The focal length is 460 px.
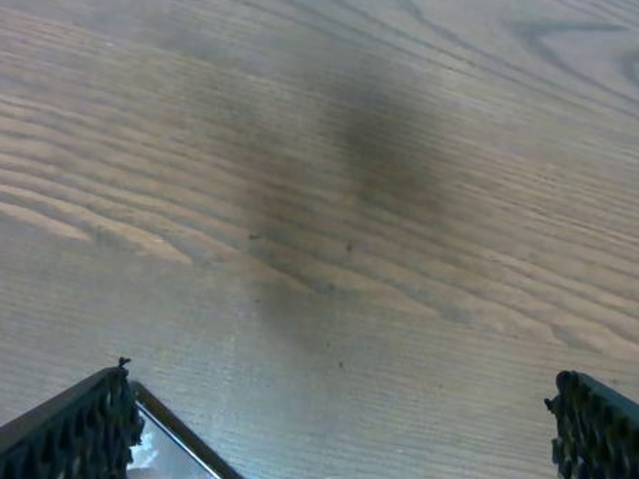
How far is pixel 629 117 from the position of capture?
354 millimetres

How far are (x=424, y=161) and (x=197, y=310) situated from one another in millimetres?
182

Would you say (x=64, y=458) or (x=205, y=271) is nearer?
(x=64, y=458)

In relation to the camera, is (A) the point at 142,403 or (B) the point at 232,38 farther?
(B) the point at 232,38

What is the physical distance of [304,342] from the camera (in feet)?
0.92

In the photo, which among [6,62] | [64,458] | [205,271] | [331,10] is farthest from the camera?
[331,10]

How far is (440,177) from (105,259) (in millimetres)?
223

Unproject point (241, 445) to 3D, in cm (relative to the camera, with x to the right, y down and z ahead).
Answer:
(-4.4, 11.6, 26.3)

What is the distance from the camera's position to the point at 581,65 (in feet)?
1.19

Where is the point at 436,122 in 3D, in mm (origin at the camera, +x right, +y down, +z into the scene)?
(87, -87, 333)

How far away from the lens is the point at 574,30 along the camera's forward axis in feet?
1.22

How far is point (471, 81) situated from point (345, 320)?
0.21 m

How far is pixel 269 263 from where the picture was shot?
0.959ft

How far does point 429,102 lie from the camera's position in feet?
1.11

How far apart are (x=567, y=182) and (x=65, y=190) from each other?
0.34m

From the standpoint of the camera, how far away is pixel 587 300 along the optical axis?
307mm

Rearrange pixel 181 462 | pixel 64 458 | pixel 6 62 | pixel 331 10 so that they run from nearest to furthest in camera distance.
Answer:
1. pixel 64 458
2. pixel 181 462
3. pixel 6 62
4. pixel 331 10

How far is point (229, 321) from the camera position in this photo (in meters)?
0.28

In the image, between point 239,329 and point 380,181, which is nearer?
point 239,329

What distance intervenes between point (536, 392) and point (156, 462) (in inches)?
9.11

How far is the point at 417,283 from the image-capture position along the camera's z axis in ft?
0.98

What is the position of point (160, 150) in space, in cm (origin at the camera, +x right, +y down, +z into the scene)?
(-10.2, -5.8, 30.5)

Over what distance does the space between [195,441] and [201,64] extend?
24.3 centimetres
